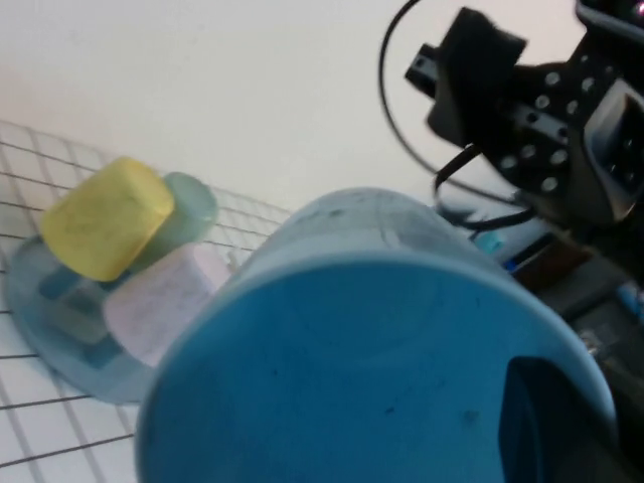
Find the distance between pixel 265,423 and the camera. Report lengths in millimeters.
161 mm

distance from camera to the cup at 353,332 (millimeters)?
198 mm

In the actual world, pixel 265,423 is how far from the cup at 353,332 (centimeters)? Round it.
5 cm

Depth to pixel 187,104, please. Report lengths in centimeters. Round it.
71 cm

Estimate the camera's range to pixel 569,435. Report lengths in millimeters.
83 mm

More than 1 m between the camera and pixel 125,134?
No

